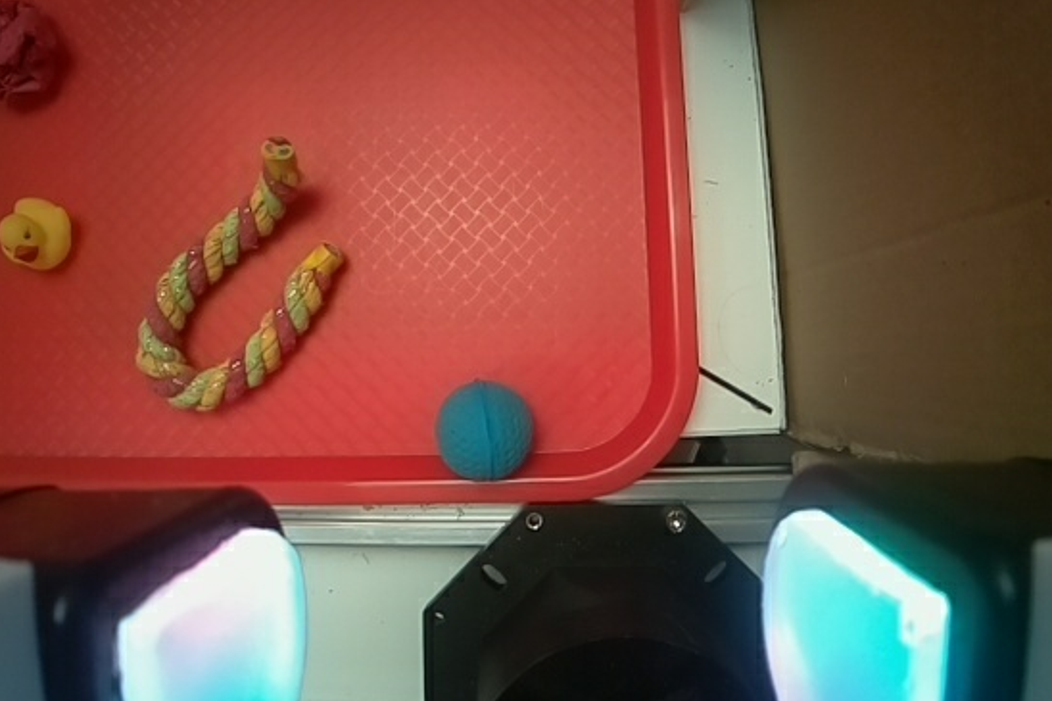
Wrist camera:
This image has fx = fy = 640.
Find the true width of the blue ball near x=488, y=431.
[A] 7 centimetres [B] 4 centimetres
B
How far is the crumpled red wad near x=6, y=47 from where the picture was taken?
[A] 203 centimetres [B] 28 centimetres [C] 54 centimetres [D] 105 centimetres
B
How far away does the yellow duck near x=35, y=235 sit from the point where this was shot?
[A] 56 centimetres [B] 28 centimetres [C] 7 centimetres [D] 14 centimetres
B
